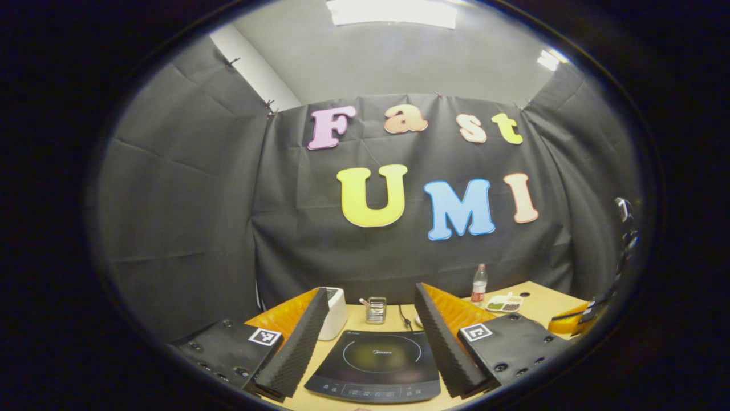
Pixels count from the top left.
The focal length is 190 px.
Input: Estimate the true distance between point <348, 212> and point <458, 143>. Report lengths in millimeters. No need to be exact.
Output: 799 millimeters
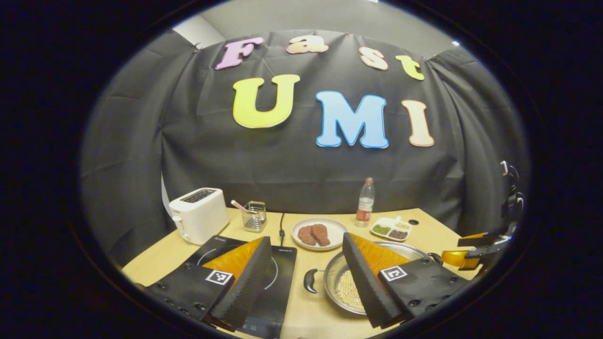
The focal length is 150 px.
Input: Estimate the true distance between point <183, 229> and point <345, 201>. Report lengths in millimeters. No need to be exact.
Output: 744 millimeters
